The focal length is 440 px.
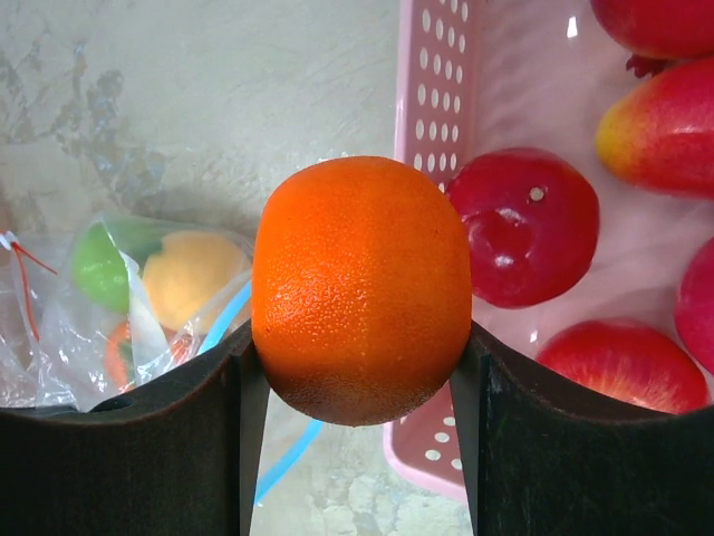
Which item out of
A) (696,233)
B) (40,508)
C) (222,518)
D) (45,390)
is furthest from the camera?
(45,390)

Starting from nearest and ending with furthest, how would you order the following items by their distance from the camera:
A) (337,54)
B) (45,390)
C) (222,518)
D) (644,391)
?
1. (222,518)
2. (644,391)
3. (337,54)
4. (45,390)

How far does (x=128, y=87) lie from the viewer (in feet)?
1.243

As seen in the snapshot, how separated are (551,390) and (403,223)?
2.15 inches

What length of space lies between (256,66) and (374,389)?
0.279 m

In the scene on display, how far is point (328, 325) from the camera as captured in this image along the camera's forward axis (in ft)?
0.363

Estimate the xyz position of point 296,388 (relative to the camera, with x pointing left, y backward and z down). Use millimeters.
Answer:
(19, -119, 31)

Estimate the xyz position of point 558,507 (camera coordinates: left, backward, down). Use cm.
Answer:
(-3.2, -7.2, 3.9)

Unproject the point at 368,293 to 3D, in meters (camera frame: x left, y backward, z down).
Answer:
(-0.001, -0.110, 0.005)

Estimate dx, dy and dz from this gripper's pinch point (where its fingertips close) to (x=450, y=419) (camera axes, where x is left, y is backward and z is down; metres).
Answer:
(-0.053, -0.114, 0.072)

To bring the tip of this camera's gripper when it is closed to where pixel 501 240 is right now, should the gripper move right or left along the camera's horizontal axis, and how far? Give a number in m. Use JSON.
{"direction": "right", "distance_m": 0.061}

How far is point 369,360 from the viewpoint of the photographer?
4.36 inches

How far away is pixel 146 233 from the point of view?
0.331 m

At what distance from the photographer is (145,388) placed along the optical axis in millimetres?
87

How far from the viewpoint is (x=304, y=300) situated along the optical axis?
112 millimetres

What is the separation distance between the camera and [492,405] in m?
0.098

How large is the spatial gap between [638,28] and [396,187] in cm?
13.3

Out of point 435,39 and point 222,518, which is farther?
point 435,39

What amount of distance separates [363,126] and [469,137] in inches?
2.91

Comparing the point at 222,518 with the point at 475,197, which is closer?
the point at 222,518

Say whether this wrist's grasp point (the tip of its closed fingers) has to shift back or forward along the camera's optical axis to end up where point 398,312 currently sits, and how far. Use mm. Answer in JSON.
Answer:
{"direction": "back", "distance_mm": 39}

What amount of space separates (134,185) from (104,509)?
1.336 feet

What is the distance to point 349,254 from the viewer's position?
11.2 cm

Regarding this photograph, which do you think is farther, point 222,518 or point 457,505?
point 457,505

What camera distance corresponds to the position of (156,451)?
0.231 ft

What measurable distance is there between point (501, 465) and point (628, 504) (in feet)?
0.125

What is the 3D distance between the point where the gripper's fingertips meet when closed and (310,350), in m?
0.039
